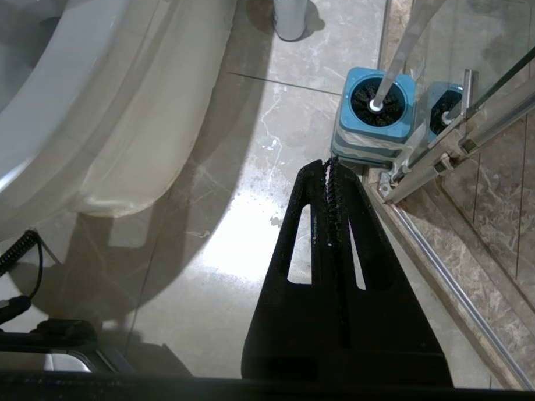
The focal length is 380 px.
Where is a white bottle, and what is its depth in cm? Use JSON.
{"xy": [289, 8], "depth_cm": 63.8}
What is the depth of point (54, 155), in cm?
29.6
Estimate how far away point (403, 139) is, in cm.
52.6
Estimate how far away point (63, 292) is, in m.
0.630
